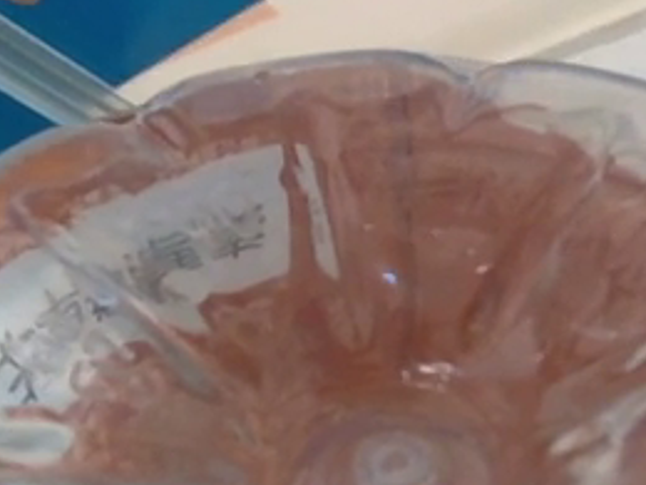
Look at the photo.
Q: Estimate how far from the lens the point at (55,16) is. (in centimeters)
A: Roughly 85.0 cm.
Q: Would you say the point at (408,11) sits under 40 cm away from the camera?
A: No.
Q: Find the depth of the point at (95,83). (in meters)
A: Roughly 0.923 m.
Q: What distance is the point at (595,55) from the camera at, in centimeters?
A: Roughly 62.1 cm.
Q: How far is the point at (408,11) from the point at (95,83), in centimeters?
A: Roughly 34.9 cm.
